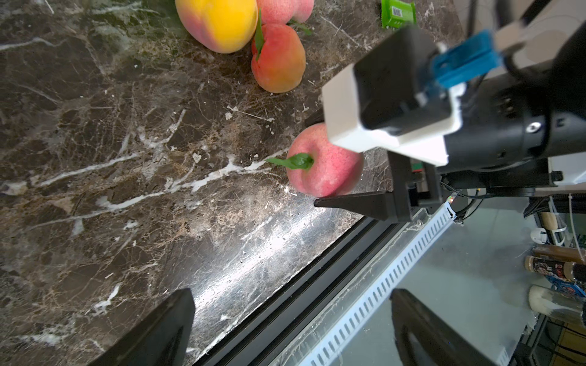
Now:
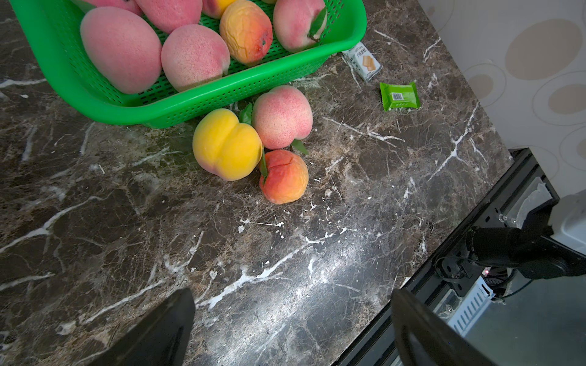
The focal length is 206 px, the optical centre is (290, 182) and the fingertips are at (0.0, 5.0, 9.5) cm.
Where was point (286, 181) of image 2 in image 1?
[285, 53]
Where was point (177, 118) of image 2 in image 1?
out of view
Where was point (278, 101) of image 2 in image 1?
out of view
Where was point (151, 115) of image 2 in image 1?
out of view
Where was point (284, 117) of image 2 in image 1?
out of view
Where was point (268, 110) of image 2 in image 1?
out of view
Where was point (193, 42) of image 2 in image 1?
out of view
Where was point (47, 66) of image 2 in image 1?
out of view
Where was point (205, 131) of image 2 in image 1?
out of view
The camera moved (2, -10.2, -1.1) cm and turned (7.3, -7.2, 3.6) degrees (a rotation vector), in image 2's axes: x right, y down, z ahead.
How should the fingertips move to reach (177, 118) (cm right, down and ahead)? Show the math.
Match in image 1: out of view, so can't triangulate
Estimated depth ≈ 26.5 cm
Right of the camera ≈ -14.6 cm
Down from the camera ≈ -7.7 cm
From the fingertips = (right, down, depth) − fingertips = (-14.6, -7.7, 26.5) − (0.0, 5.0, 9.5) = (-14.6, -12.7, 17.0) cm
Between the fingers? no
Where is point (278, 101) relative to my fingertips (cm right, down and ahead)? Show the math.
Match in image 1: out of view, so can't triangulate
Estimated depth ≈ 25.6 cm
Right of the camera ≈ -1.5 cm
Down from the camera ≈ -9.4 cm
From the fingertips = (right, down, depth) − fingertips = (-1.5, -9.4, 25.6) − (0.0, 5.0, 9.5) = (-1.5, -14.4, 16.1) cm
Between the fingers? no
